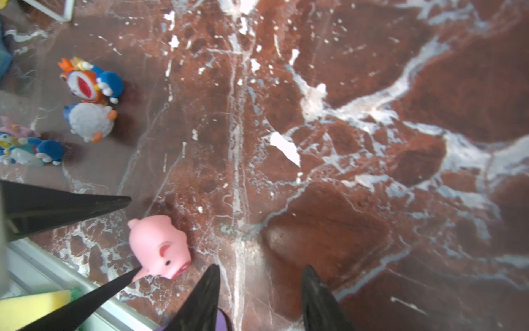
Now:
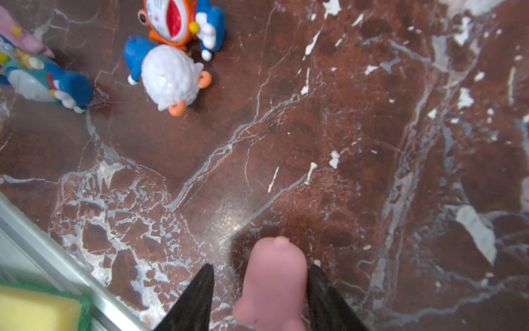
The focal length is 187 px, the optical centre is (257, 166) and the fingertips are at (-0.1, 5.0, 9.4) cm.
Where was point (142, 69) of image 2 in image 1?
[70, 121]
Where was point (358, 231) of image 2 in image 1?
[218, 176]
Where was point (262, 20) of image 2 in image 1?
[141, 67]
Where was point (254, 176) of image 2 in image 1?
[154, 164]
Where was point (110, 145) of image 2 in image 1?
[77, 178]
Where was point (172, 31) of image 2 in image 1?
[87, 94]
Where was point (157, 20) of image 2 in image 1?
[75, 91]
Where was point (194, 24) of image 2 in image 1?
[96, 85]
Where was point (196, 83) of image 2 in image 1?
[104, 118]
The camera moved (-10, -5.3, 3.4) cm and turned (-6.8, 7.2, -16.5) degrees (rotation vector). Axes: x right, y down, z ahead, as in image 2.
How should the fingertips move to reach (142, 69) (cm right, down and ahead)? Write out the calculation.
Match in image 1: (70, 121)
Lens distortion: small
Corrected for the turn = (70, 121) rotated by (6.8, -7.2, 16.5) degrees = (32, 21)
Shift in x = 32 - 142 = -110 px
Pixels from centre = 32 - 257 = -225 px
Depth = (focal length * move right - pixels from centre * move ahead) / shift = (187 * (-10) - (-225) * 3.4) / (-110) = (-1870 - (-765)) / (-110) = -1105 / (-110) = 10.0 cm
Right of the camera ≈ -6.2 cm
Down from the camera ≈ -4.9 cm
From the fingertips = (right, down, depth) - fingertips = (-6.2, -4.9, 10.0) - (-0.1, 5.0, 9.4) = (-6.1, -9.9, 0.6) cm
Is that point where the fingertips would close? no
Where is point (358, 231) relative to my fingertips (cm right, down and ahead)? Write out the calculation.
Match in image 1: (218, 176)
Lens distortion: small
Corrected for the turn = (218, 176) rotated by (6.8, -7.2, 16.5) degrees = (195, 139)
Shift in x = 195 - 358 = -163 px
Pixels from centre = 195 - 257 = -62 px
Depth = (focal length * move right - pixels from centre * move ahead) / shift = (187 * (-10) - (-62) * 3.4) / (-163) = (-1870 - (-210.8)) / (-163) = -1659.2 / (-163) = 10.2 cm
Right of the camera ≈ 5.5 cm
Down from the camera ≈ 3.3 cm
From the fingertips = (right, down, depth) - fingertips = (5.5, 3.3, 10.2) - (-0.1, 5.0, 9.4) = (5.6, -1.7, 0.8) cm
Is that point where the fingertips would close? no
